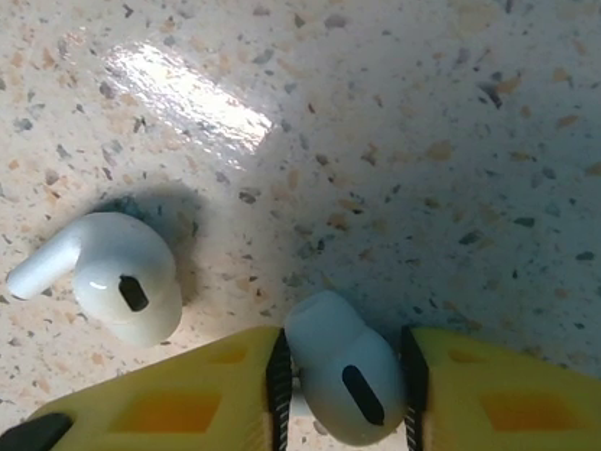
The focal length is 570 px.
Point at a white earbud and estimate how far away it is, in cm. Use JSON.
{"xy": [124, 282], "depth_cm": 8.1}
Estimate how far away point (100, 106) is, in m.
0.09
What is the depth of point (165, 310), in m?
0.09
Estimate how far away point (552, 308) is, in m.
0.08
